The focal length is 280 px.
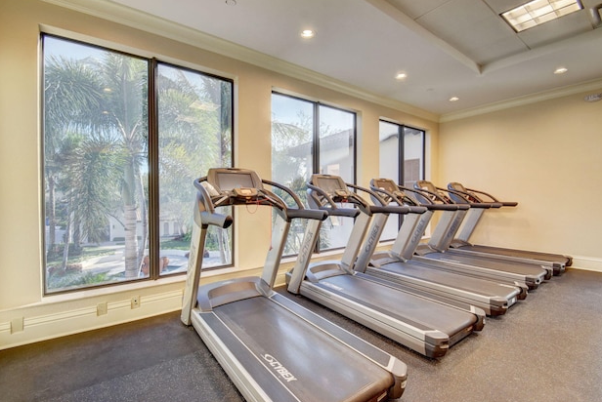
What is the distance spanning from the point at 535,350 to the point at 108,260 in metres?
4.18

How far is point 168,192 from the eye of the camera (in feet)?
11.2

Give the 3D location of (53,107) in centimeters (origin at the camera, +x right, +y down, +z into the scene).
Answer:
(-246, -93, 280)

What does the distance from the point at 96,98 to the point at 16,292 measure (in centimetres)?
201

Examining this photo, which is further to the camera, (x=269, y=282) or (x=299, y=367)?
(x=269, y=282)

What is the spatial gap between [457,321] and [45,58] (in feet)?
15.2

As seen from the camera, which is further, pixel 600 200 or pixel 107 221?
pixel 600 200

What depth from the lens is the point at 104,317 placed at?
2832mm

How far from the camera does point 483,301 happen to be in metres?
3.00

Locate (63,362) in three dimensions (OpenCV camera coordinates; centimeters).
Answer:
(-188, 128, 224)

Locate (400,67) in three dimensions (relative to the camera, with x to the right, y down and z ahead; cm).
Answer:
(153, -206, 431)

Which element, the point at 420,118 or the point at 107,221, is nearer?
the point at 107,221

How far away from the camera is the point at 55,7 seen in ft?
8.84

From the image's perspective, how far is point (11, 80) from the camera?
2493 mm

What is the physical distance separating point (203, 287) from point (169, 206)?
1.11 m

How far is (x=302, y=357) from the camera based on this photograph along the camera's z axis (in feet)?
6.42

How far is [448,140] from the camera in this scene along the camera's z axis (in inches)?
271

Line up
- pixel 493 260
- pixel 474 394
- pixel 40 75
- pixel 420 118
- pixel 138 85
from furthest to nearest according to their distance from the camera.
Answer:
1. pixel 420 118
2. pixel 493 260
3. pixel 138 85
4. pixel 40 75
5. pixel 474 394

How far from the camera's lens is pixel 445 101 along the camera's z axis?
234 inches

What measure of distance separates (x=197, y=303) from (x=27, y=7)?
3.16 metres

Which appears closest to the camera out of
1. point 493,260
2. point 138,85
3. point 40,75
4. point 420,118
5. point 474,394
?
point 474,394

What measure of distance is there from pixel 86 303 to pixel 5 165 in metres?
1.44

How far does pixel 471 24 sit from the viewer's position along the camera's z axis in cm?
348
